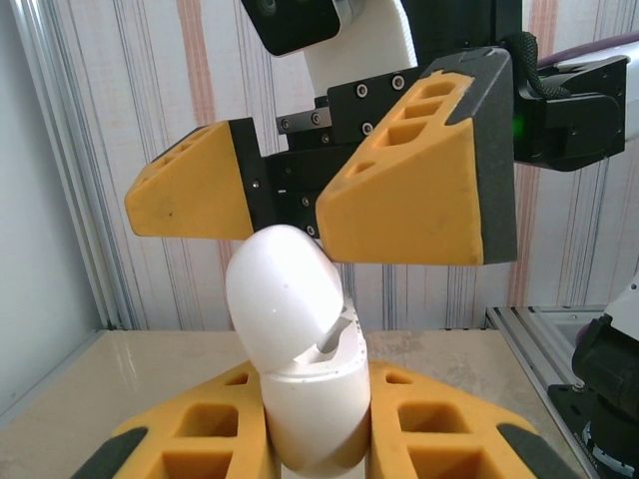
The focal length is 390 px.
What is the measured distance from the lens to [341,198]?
83 mm

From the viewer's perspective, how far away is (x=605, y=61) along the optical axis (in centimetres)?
24.2

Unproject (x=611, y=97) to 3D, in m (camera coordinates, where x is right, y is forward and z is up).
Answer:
(0.176, 0.229, 0.083)

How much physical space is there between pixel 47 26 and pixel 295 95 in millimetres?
416

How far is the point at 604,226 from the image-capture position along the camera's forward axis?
0.64m

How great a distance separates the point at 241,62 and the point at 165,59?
0.414 ft

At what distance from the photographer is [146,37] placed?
2.036 ft

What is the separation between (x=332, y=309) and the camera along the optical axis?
69 mm

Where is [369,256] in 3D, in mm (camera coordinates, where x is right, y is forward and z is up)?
(12, 87, -4)

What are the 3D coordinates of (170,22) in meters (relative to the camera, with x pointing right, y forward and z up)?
(-0.230, 0.610, 0.340)

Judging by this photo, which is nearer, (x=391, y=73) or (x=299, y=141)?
(x=391, y=73)

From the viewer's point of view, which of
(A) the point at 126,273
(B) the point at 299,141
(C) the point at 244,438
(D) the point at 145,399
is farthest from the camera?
(A) the point at 126,273

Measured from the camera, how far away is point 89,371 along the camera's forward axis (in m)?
0.62

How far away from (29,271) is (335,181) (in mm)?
777

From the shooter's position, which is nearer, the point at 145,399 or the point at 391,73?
the point at 391,73

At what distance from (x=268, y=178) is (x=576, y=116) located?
172mm

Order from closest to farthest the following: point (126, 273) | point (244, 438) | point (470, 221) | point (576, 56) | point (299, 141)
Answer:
point (244, 438), point (470, 221), point (299, 141), point (576, 56), point (126, 273)

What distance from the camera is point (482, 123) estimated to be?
0.09 m

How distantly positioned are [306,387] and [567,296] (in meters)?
0.77

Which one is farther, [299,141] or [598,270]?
[598,270]

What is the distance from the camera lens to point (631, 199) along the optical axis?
623 millimetres

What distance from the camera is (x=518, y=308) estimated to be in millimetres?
699

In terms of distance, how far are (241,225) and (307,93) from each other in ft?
1.62
